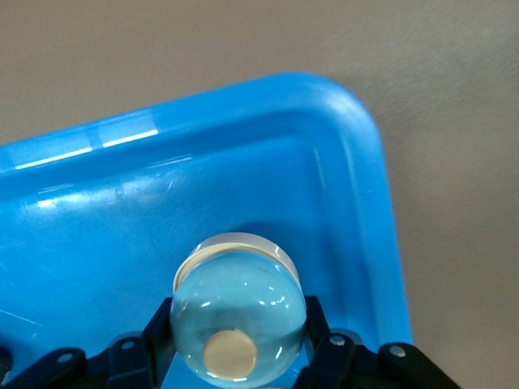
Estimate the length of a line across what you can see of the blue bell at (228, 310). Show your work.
Actual span ≈ 5.6 cm
Edges: (170, 310), (306, 310)
Apparent span = 306 - 170 = 136 px
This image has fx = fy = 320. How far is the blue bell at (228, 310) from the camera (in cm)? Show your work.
Depth = focal length · actual span / apparent span = 320 · 5.6 / 136 = 13.2 cm
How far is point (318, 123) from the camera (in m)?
0.127
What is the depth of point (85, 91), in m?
0.164
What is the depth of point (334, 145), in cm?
13.2
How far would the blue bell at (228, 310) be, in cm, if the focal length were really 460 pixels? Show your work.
Depth = focal length · actual span / apparent span = 460 · 5.6 / 136 = 18.9 cm
